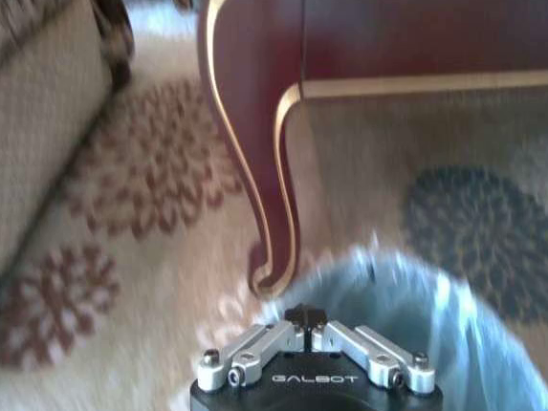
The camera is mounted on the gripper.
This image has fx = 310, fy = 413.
1. How far is the point at (492, 327) located from the curved gold-trimmed leg at pixel (266, 172)?
About 32.5 cm
2. Tell me which of the point at (480, 289) and the curved gold-trimmed leg at pixel (266, 172) sits nearer to the lens.
The curved gold-trimmed leg at pixel (266, 172)
3. What's the distance from my viewpoint to the point at (506, 281)?
About 63.9 cm
4. In this picture, how far from the camera is the point at (55, 203)?
About 85.9 cm
5. When you look at this photo, can you tell me which of the two, the point at (534, 287) or the point at (492, 327), is positioned farther away from the camera that took it?
The point at (534, 287)
6. Seen from the camera, which is farther off, the point at (315, 56) or the point at (190, 295)?
The point at (190, 295)
